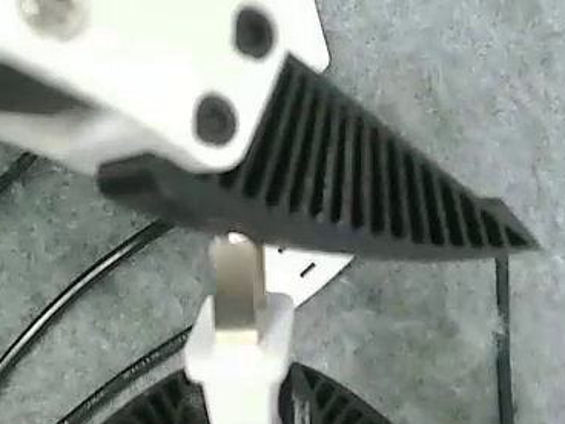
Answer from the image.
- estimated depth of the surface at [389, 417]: 26.7 centimetres
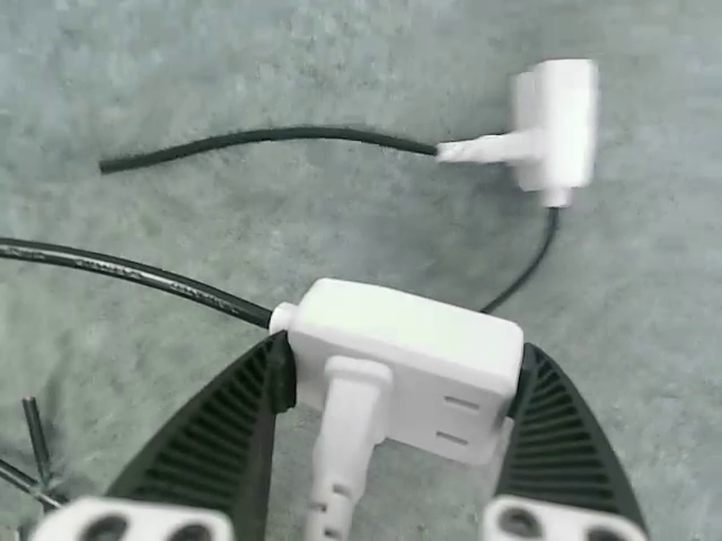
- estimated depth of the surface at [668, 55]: 24.4 centimetres
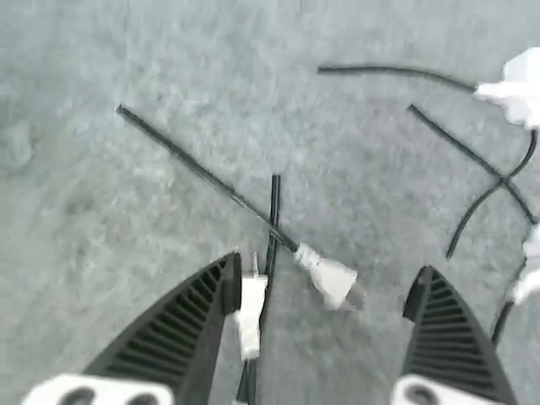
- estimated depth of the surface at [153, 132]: 22.4 centimetres
